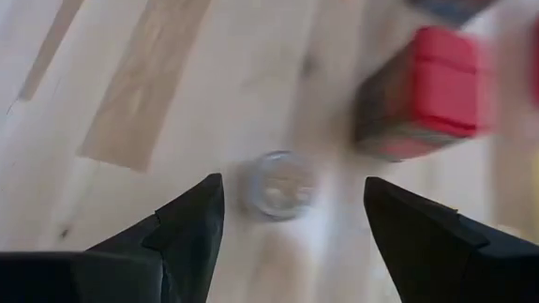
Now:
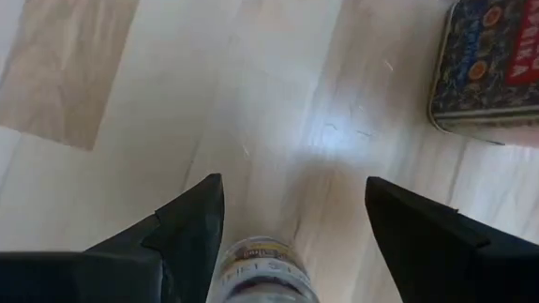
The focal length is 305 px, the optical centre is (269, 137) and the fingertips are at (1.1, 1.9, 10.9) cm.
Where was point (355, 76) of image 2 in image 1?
[306, 122]
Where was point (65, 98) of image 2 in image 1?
[129, 140]
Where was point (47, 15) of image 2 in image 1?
[123, 89]
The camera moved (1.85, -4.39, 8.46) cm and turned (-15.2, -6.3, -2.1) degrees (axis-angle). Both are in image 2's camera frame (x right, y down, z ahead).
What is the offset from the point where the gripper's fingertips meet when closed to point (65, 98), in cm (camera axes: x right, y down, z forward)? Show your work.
Same point in image 1: (129, 140)
Lens distortion: small
Corrected for the turn = (129, 140) rotated by (15.2, 6.3, 2.1) degrees = (165, 54)
Parallax in x = 165 - 65 = 100 px
Pixels from centre = 165 - 269 = -104 px
Depth = (focal length × move right - pixels from centre × move ahead) / parallax = (305 × 1.85 - (-104) × 8.46) / 100 = (564.25 - (-879.84)) / 100 = 1444.09 / 100 = 14.4 cm
Right of the camera ≈ -9.8 cm
Down from the camera ≈ -1.9 cm
Offset = (right, down, depth) - fingertips = (-9.8, -1.9, 14.4) - (1.1, 1.9, 10.9) = (-10.9, -3.8, 3.5) cm
Between the fingers? no
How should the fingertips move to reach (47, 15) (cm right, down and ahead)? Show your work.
Same point in image 1: (123, 89)
Lens distortion: small
Corrected for the turn = (123, 89) rotated by (15.2, 6.3, 2.1) degrees = (156, 0)
Parallax in x = 156 - 47 = 109 px
Pixels from centre = 156 - 269 = -113 px
Depth = (focal length × move right - pixels from centre × move ahead) / parallax = (305 × 1.85 - (-113) × 8.46) / 109 = (564.25 - (-955.98)) / 109 = 1520.23 / 109 = 13.9 cm
Right of the camera ≈ -10.3 cm
Down from the camera ≈ -5.7 cm
Offset = (right, down, depth) - fingertips = (-10.3, -5.7, 13.9) - (1.1, 1.9, 10.9) = (-11.4, -7.6, 3.0) cm
Between the fingers? no
